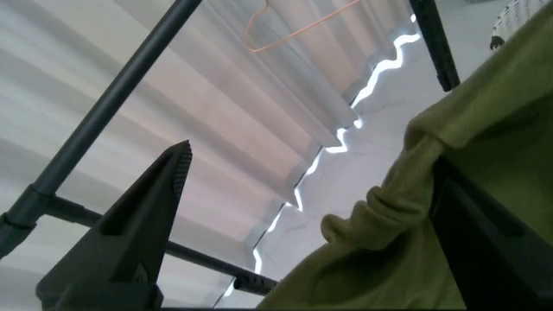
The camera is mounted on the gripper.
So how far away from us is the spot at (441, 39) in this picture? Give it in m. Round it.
About 0.7 meters.
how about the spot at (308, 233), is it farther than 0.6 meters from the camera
Yes.
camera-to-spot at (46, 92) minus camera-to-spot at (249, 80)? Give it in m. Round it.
About -0.4 meters.
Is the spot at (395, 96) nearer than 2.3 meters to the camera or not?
Yes.
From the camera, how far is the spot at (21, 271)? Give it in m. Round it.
About 0.9 meters.
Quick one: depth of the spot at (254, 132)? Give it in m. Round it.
About 1.3 meters.
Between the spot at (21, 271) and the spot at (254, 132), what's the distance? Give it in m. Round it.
About 1.0 meters.
